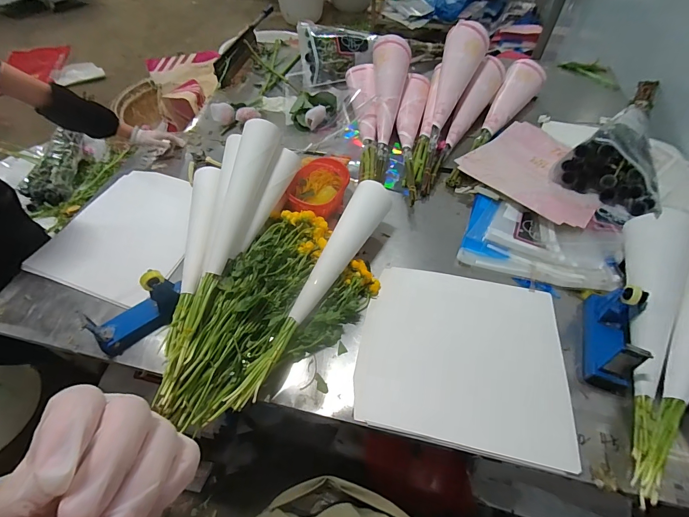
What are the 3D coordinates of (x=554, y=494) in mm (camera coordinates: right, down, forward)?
(642, 722, 1087)

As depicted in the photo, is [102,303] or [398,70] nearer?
[102,303]

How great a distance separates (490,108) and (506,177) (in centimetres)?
36.0

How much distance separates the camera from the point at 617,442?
25.38 inches

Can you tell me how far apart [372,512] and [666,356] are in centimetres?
63.1

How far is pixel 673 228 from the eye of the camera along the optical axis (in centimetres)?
76.0

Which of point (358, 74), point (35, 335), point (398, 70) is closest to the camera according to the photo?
point (35, 335)

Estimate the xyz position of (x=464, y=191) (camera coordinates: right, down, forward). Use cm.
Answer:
(36.0, -20.2, 104.9)

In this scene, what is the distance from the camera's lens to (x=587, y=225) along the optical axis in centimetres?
90.8

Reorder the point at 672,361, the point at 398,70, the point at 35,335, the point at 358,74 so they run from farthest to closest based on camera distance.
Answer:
the point at 358,74 > the point at 398,70 > the point at 35,335 > the point at 672,361

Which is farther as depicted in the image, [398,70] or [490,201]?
[398,70]

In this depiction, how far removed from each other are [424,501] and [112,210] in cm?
129.4

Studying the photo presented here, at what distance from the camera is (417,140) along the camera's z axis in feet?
3.778

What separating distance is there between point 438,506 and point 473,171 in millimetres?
1003

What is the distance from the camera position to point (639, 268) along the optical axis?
77.1 cm

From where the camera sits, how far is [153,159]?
1.138m

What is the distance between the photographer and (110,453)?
134 millimetres

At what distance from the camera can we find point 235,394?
66.0cm

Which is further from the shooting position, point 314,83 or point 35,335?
point 314,83

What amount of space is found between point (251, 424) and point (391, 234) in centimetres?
84.0

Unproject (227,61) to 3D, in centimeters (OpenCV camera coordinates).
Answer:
(-49.1, -82.0, 141.3)

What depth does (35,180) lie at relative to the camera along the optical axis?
1.309 metres

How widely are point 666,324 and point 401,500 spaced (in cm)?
83.9
